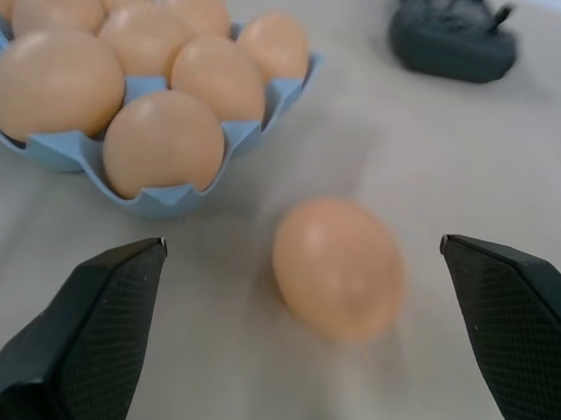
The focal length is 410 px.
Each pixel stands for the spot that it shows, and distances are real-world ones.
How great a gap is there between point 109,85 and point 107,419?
126mm

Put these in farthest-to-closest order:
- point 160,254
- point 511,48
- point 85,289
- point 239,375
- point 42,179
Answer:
point 511,48 → point 42,179 → point 239,375 → point 160,254 → point 85,289

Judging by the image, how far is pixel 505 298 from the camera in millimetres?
75

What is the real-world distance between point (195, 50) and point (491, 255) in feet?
0.460

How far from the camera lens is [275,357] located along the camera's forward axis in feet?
0.434

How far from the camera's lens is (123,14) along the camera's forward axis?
0.560 ft

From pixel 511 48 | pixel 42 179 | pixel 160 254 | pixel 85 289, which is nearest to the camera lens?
pixel 85 289

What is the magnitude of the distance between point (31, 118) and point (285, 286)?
0.352 feet

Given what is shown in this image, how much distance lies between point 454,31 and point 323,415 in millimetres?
294

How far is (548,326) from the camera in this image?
0.207 ft

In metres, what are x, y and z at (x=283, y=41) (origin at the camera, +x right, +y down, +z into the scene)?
(0.002, -0.085, 0.205)

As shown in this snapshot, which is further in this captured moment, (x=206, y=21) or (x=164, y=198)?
(x=206, y=21)

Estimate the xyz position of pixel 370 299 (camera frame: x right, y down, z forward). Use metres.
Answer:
(0.030, 0.030, 0.136)

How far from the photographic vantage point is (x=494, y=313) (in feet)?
0.256

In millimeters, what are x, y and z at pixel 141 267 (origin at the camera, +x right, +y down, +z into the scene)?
(-29, 12, 86)

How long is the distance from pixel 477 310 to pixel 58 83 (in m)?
0.149

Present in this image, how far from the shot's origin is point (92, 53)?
15.2 cm

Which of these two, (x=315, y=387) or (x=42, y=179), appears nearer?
(x=315, y=387)

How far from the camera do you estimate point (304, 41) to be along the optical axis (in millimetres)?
216

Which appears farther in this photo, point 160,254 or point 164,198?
point 164,198

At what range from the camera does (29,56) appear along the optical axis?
143 mm

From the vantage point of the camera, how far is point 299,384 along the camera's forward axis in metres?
0.128
